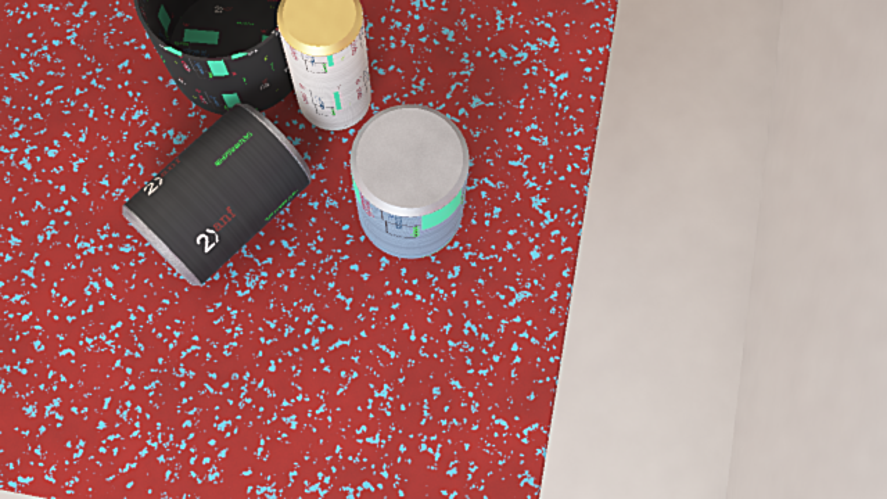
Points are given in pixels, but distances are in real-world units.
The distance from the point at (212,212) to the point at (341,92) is 4.6 inches.
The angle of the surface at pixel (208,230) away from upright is 49 degrees.
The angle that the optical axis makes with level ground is 75 degrees.
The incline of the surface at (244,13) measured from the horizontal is 0 degrees.
